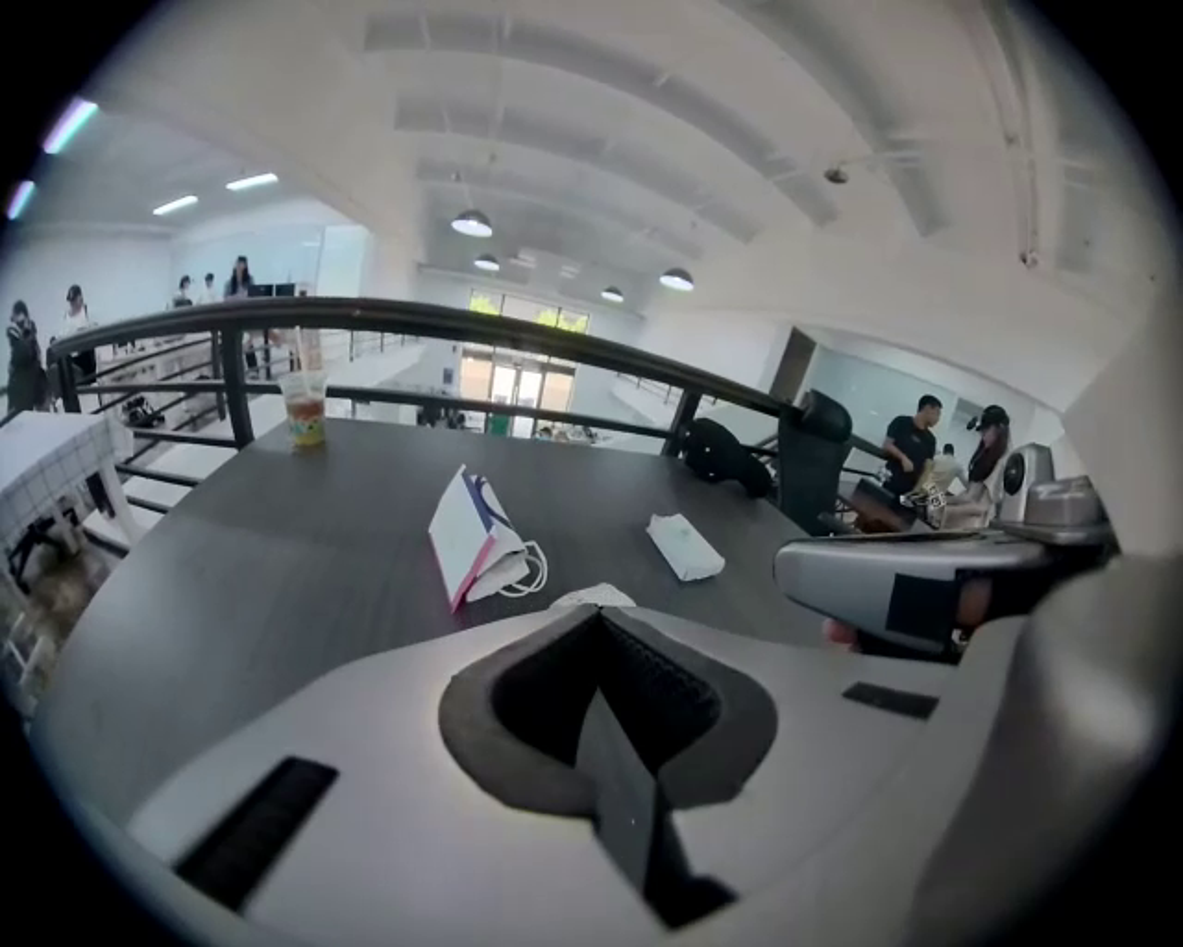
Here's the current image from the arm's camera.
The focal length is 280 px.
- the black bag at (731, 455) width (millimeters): 123
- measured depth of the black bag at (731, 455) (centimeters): 64.7
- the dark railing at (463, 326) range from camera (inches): 22.5
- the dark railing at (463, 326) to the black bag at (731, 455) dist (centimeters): 70.8
